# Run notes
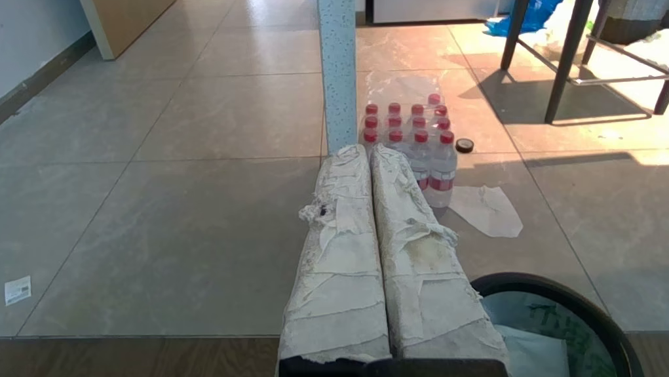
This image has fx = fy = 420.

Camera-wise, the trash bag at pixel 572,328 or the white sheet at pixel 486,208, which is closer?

the trash bag

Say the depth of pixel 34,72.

175.2cm

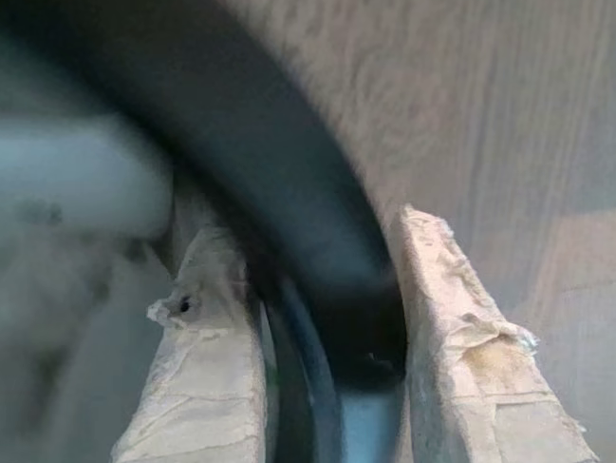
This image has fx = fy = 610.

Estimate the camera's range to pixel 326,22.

39.9cm

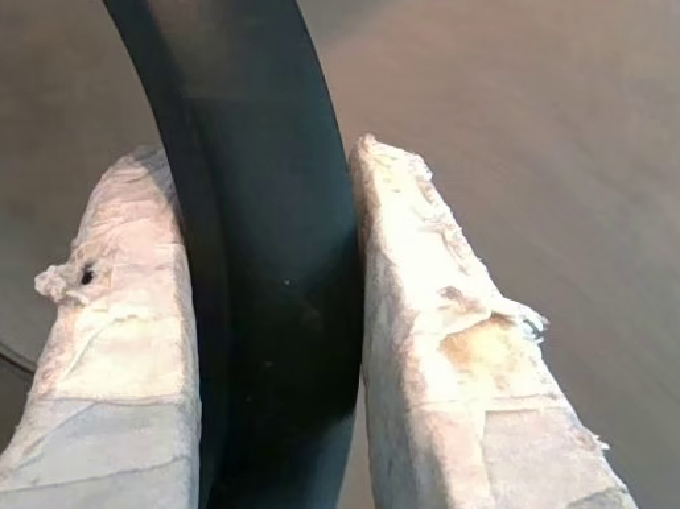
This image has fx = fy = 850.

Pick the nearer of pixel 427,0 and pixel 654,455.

pixel 427,0

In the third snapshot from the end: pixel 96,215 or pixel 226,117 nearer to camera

pixel 96,215

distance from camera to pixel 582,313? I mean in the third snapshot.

73.6cm

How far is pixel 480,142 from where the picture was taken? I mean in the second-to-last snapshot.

47.5cm

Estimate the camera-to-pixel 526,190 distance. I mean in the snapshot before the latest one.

51.1cm

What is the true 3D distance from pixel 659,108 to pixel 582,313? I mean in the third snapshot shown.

17.4cm

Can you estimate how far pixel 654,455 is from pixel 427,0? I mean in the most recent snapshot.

43.8cm

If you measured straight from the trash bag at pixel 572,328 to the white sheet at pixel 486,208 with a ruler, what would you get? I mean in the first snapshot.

59.6cm

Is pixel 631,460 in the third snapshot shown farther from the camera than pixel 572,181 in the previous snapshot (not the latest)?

yes

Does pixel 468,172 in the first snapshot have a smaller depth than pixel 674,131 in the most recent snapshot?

no

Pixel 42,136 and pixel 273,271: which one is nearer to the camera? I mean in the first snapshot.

pixel 273,271

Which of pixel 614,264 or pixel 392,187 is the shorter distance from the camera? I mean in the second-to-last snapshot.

pixel 392,187

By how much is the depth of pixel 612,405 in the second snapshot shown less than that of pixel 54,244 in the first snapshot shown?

39.2cm

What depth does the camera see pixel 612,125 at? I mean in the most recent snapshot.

71.1cm

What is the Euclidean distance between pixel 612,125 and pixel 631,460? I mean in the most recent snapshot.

27.8cm

